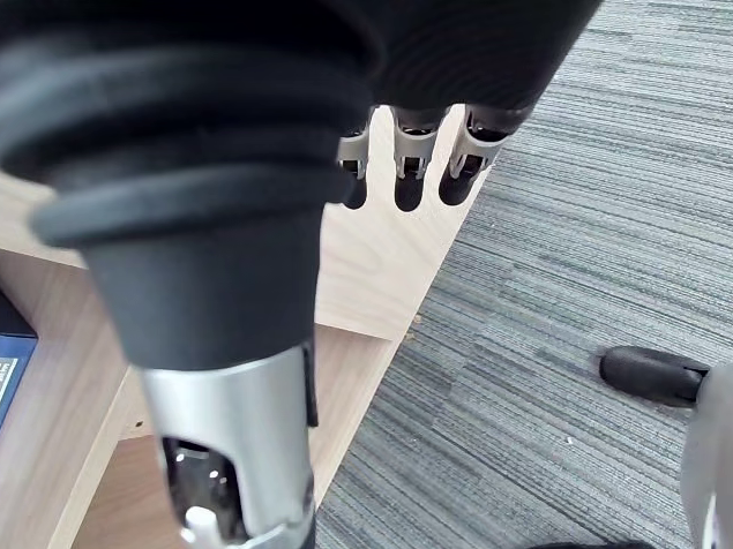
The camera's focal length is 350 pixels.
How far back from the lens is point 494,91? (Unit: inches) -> Roughly 3.3 inches.
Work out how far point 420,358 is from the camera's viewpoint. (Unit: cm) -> Roughly 63.2 centimetres.
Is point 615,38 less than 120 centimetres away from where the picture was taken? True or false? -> True.
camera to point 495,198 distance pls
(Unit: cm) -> Roughly 65.3 centimetres.
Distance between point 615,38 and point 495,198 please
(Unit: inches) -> Roughly 13.8 inches.
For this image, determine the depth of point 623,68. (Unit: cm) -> Roughly 61.9 centimetres.
